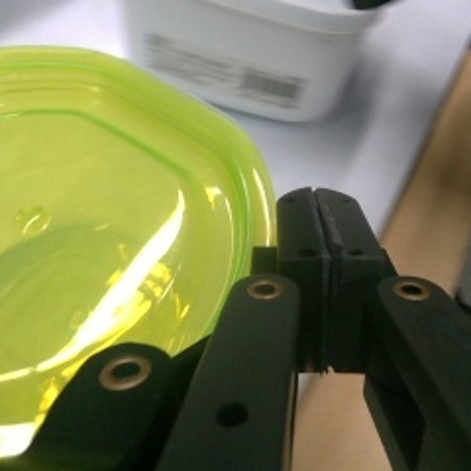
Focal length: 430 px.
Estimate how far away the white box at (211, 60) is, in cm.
18.8
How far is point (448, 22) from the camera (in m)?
0.312
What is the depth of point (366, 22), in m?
0.160
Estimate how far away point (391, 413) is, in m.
0.073
